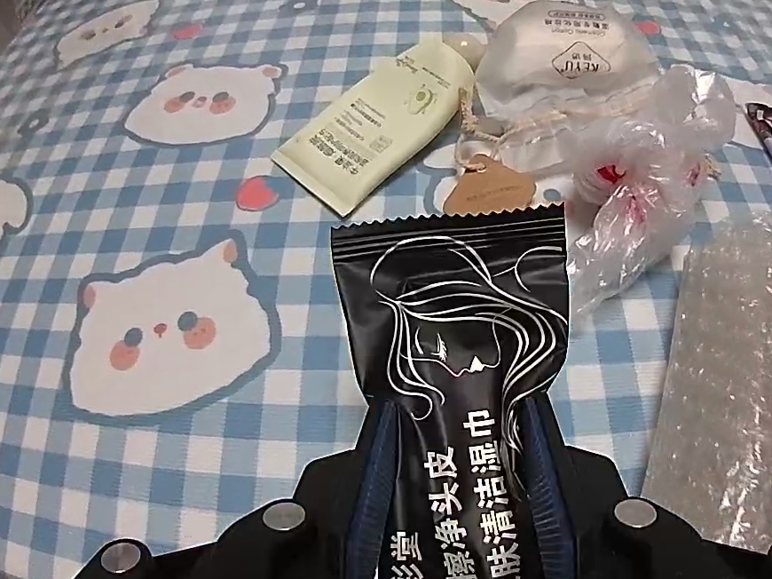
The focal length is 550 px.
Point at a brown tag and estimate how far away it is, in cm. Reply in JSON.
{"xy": [488, 189], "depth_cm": 25.2}
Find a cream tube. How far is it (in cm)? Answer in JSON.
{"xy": [395, 109], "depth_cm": 26.8}
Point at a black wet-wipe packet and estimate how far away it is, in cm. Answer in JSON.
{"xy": [453, 305], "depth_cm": 13.6}
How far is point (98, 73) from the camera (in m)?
0.32
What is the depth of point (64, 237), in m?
0.24
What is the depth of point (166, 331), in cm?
21.3
